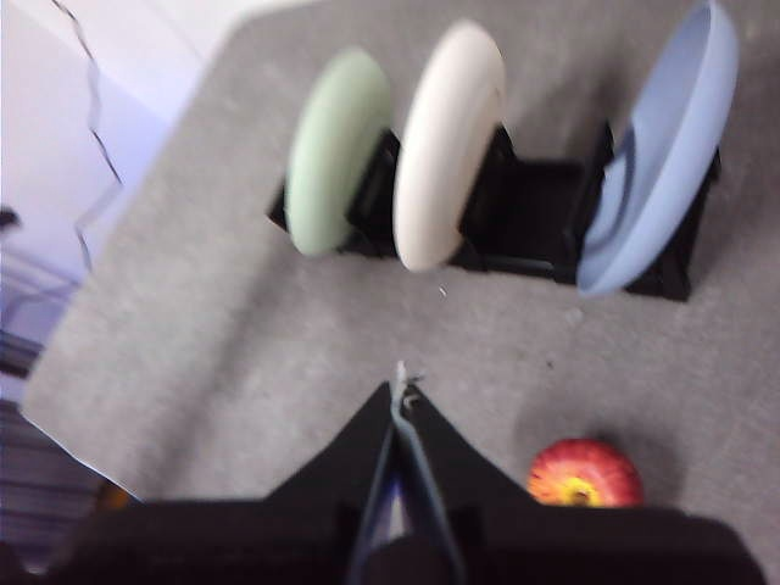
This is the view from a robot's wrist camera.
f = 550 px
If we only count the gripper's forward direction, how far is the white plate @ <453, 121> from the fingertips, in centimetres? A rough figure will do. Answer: 30 cm
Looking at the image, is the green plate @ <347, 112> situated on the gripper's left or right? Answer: Left
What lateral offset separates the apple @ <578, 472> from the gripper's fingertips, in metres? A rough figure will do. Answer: 0.11 m right
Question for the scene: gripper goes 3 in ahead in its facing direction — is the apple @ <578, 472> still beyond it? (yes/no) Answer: Yes
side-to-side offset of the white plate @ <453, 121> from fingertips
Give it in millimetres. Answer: 40 mm right
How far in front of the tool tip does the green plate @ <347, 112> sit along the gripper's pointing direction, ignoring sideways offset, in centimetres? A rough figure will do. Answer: 37 cm
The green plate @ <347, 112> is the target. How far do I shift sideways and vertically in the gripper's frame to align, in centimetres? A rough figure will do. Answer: 4 cm left, 4 cm up
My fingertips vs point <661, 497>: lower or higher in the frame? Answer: Higher
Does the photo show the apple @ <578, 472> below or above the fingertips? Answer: Below
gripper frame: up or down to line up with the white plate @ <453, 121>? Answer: Up
